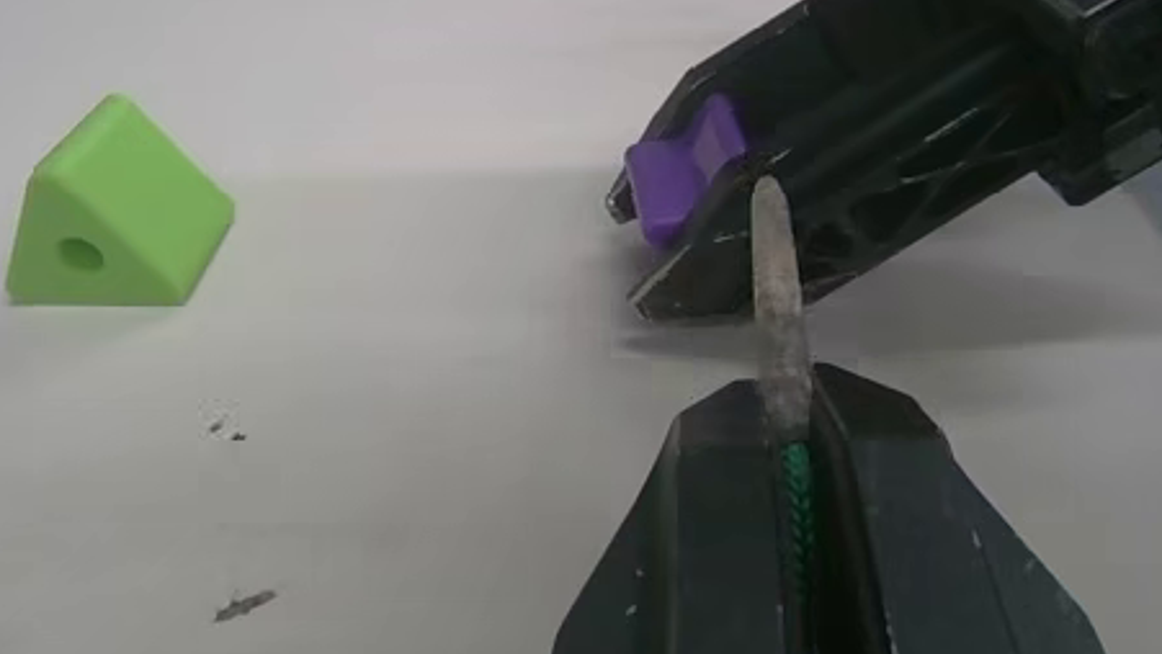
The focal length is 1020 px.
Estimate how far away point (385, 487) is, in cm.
15.4
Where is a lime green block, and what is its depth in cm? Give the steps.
Pixel: (122, 225)
Edges: (43, 302), (184, 156)
Size in the image = sqrt((184 - 43)^2 + (302 - 156)^2) = 203 px
Physical size ≈ 3.7 cm
Depth = focal length * physical size / size in the image = 1020 * 3.7 / 203 = 18.6 cm
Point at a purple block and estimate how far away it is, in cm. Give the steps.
Pixel: (673, 168)
Edges: (638, 202), (743, 137)
Size in the image = sqrt((743 - 638)^2 + (202 - 137)^2) = 123 px
Physical size ≈ 2.2 cm
Depth = focal length * physical size / size in the image = 1020 * 2.2 / 123 = 18.2 cm
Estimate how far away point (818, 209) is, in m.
0.15
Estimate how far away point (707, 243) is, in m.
0.17
